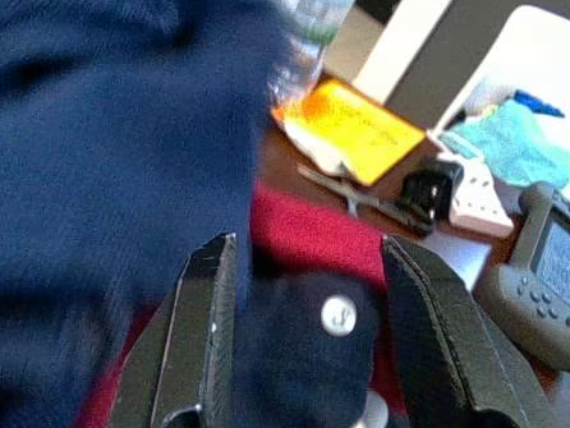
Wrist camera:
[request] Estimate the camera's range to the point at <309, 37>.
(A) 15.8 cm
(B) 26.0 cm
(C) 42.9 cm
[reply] C
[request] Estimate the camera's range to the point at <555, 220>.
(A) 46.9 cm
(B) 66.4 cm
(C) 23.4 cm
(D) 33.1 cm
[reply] A
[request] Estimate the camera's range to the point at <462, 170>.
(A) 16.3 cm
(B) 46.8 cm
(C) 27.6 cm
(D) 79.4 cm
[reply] B
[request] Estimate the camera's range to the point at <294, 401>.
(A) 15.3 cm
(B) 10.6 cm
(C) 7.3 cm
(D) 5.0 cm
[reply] A
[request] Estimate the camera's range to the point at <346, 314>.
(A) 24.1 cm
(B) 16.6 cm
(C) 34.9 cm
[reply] B
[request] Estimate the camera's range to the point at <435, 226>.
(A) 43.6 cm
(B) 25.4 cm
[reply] A
